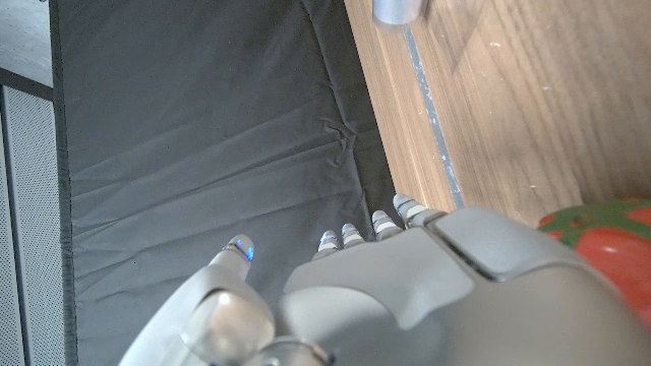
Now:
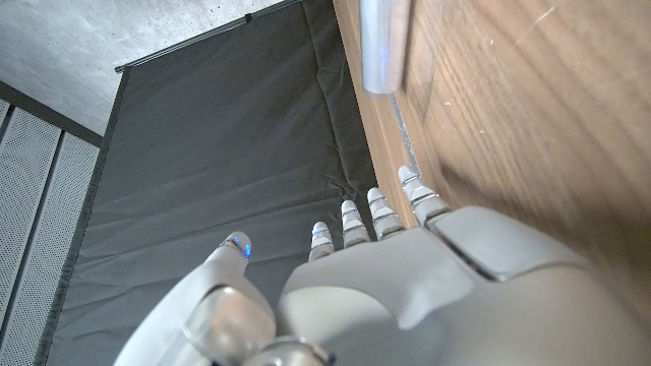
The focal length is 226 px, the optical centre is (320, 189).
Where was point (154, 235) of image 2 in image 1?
[146, 198]
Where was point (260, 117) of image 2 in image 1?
[237, 52]
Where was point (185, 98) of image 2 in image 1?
[140, 32]
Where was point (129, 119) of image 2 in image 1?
[78, 66]
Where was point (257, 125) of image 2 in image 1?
[236, 63]
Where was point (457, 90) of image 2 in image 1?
[515, 28]
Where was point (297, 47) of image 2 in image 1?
out of view
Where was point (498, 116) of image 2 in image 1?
[581, 72]
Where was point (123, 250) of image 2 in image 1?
[118, 216]
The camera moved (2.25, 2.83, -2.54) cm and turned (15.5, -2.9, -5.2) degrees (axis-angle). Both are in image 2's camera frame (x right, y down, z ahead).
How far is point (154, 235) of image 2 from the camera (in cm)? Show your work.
Match in image 1: (146, 198)
Lens distortion: small
With the camera's turn undone = (146, 198) rotated by (-15.5, 2.9, 5.2) degrees = (155, 244)
Disparity in y = 244 − 235 = 9 px, too small to triangulate
Depth ≈ 61.2 cm
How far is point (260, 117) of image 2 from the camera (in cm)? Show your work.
Match in image 1: (237, 52)
Lens distortion: small, but non-square pixels can throw off triangulation
Depth ≈ 68.7 cm
